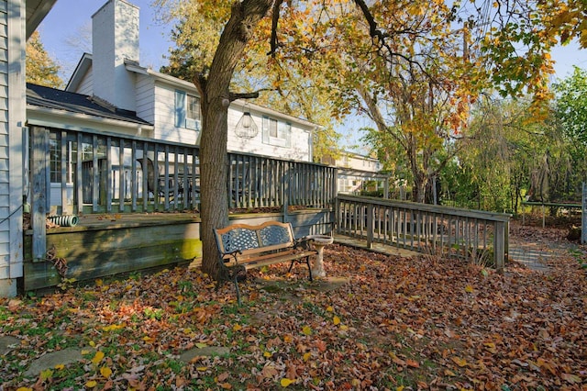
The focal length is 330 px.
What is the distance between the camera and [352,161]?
3195 cm

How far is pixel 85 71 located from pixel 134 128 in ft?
15.9

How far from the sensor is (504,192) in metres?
13.5

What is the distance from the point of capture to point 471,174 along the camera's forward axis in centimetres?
1338

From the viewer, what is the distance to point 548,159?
43.8 ft

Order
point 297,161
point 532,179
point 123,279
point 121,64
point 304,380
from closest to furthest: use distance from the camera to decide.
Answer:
point 304,380
point 123,279
point 297,161
point 121,64
point 532,179

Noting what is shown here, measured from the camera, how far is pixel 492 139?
32.8ft

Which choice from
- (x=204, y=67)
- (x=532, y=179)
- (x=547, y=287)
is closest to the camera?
(x=547, y=287)

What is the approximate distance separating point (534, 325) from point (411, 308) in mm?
1320

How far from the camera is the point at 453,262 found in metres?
6.11

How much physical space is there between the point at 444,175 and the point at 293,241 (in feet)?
38.0

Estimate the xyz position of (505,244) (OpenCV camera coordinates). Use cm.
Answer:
(397, 92, 610)

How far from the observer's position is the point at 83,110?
902 centimetres

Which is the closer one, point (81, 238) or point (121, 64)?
point (81, 238)

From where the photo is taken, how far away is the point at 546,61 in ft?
17.3

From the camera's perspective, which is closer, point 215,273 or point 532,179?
point 215,273

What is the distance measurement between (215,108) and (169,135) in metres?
6.96

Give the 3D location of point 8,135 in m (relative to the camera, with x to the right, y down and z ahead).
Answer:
(-2.98, -0.63, 3.41)

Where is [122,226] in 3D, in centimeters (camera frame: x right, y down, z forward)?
(-210, 38, 401)

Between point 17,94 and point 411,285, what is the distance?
5448 mm

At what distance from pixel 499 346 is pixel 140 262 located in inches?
164

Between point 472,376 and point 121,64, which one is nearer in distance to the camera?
point 472,376

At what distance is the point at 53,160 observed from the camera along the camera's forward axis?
8125 millimetres
